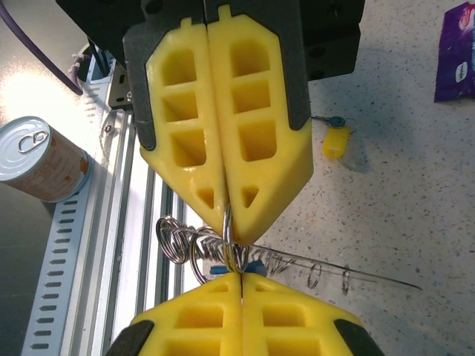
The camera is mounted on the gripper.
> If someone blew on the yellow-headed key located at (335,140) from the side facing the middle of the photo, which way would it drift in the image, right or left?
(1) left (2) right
(2)
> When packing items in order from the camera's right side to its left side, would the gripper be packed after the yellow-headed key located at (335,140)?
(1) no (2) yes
(2)
